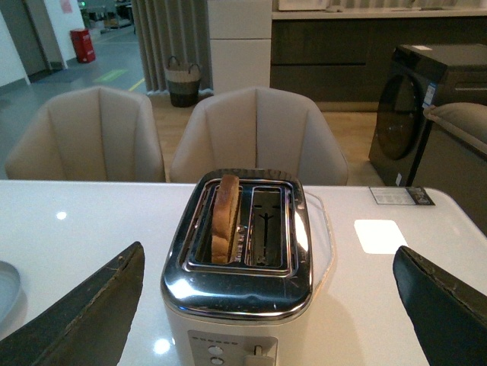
What lateral and vertical jog brings the TCP onto the line toward the toaster at [240, 294], in cm? Round it.

1 left / 14 down

I need the approach-axis distance from the fingertips to the bread at [224, 217]. Measure in cm. Round it.

17

does the gripper need to shift right to line up with the bread at [224, 217]
Reply YES or NO.

NO

How much farther forward along the gripper's pointing direction is the toaster at [240, 294] than the fingertips, in cm? Round it.

11

